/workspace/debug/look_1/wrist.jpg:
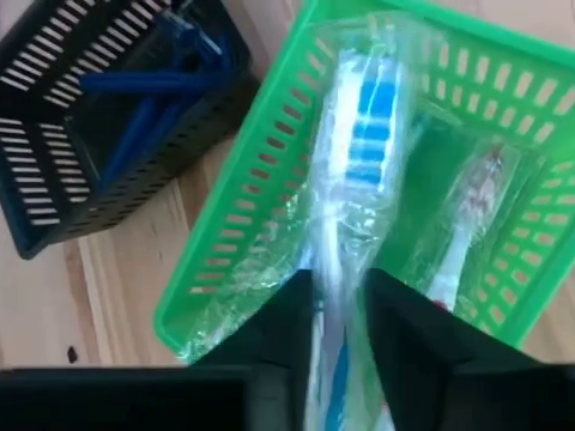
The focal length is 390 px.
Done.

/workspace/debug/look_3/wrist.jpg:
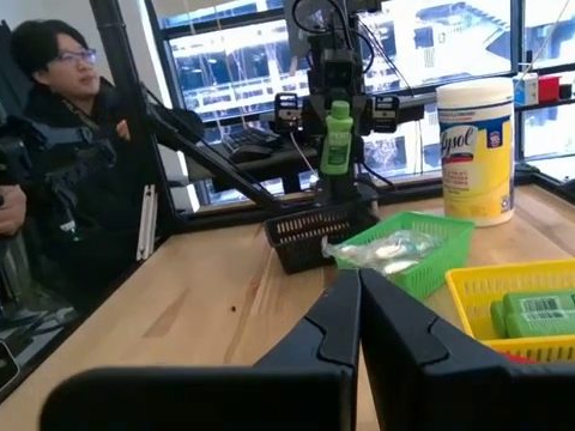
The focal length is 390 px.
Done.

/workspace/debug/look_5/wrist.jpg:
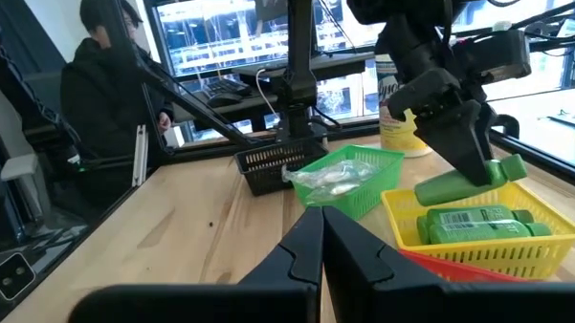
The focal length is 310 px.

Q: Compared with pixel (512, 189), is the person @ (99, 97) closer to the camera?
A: No
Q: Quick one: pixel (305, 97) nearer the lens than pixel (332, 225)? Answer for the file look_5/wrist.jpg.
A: No
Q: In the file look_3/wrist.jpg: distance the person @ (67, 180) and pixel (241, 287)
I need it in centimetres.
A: 53.2 cm
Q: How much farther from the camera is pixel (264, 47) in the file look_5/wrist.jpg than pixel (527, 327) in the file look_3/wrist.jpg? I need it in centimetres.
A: 320.4 cm
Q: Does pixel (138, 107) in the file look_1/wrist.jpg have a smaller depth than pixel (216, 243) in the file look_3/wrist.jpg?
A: Yes
